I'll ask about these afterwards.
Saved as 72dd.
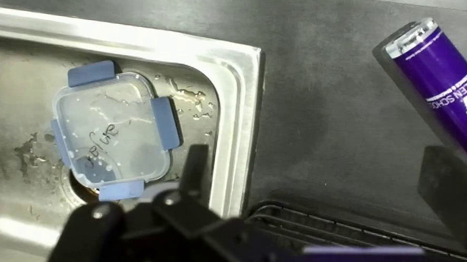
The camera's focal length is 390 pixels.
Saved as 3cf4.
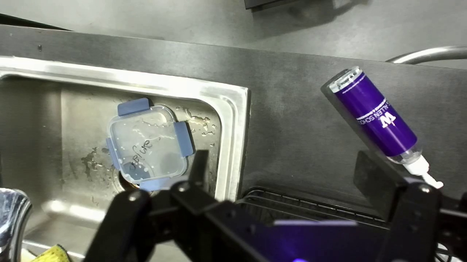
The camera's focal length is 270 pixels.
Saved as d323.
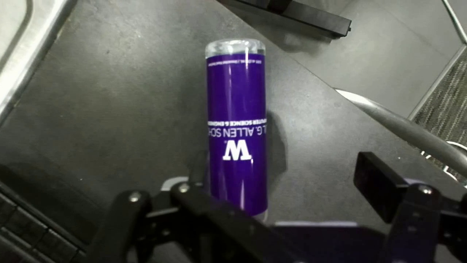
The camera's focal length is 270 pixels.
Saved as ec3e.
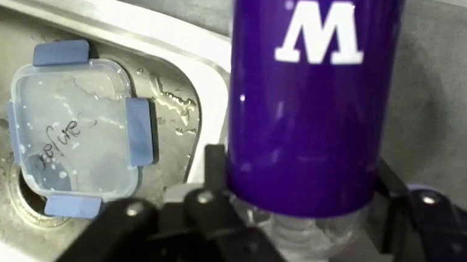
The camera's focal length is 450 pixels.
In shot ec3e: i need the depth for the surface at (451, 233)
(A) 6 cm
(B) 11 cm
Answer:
(B) 11 cm
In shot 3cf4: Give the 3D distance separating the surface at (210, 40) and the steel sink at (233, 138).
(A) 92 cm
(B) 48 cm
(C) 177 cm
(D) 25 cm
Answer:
(A) 92 cm
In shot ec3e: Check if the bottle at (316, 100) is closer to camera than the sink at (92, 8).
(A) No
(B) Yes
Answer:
(B) Yes
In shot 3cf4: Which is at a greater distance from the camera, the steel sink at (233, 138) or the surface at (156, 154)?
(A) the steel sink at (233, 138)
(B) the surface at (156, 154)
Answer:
(B) the surface at (156, 154)
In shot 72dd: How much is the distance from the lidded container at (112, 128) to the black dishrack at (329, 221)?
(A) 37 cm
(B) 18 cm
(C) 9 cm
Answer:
(A) 37 cm
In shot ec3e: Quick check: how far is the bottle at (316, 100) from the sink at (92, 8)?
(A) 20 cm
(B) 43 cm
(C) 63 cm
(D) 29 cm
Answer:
(D) 29 cm
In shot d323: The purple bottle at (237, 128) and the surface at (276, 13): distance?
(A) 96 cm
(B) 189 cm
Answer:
(A) 96 cm
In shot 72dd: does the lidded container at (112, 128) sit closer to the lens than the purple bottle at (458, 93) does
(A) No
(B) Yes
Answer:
(A) No
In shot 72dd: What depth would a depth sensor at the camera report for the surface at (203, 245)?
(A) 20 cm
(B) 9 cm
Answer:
(B) 9 cm
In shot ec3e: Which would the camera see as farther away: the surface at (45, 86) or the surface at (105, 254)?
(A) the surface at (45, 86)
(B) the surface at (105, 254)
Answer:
(A) the surface at (45, 86)
